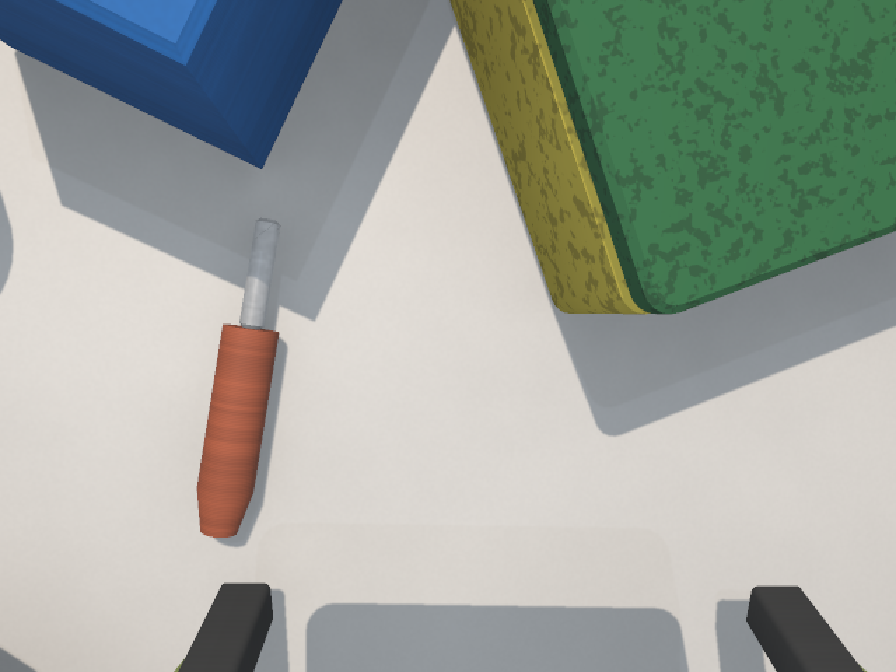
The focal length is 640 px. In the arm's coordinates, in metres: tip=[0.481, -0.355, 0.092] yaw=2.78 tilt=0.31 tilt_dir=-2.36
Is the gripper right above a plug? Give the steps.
Plug: pixel (240, 398)
Where the gripper would land: (496, 574)
Offset right in the image ≈ -0.043 m
Offset up in the image ≈ 0.034 m
Image right, in the arm's axes = (cos(yaw), sin(yaw)) = (cos(2.78), sin(2.78)) = (-0.935, 0.354)
Image up, in the arm's axes = (-sin(yaw), cos(yaw)) = (-0.354, -0.935)
Move = offset right × image right + offset up × image up = -0.043 × (-0.935, 0.354) + 0.034 × (-0.354, -0.935) = (0.028, -0.047) m
Target = tip + move = (0.481, -0.355) + (0.028, -0.047) = (0.509, -0.402) m
Length of the move = √(0.028² + (-0.047)²) = 0.055 m
Lined up (within 0.02 m)? 0.055 ≥ 0.02, so no
